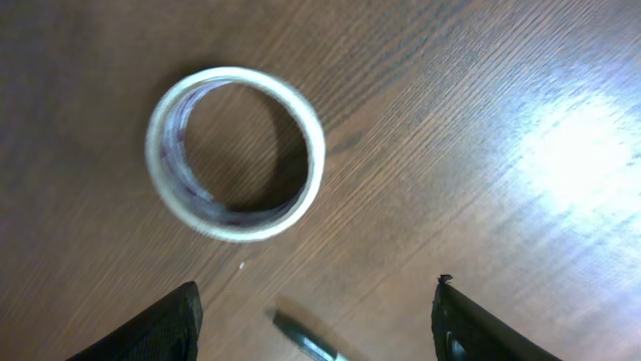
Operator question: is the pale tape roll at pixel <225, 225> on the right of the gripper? No
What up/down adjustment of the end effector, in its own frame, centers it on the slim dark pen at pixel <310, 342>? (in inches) Go 4.9 inches down.
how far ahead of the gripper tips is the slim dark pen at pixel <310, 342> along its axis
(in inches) 3.4 inches ahead.
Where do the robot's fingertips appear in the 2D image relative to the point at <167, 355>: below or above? The robot's fingertips appear above the point at <167, 355> in the 2D image.
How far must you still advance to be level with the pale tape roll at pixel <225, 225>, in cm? Still 8.2 centimetres.
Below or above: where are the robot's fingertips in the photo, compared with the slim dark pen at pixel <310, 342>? In the photo, the robot's fingertips are above the slim dark pen at pixel <310, 342>.
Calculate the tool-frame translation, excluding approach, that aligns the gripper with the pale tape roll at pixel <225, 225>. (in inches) Go 2.0 inches left and 1.1 inches down.
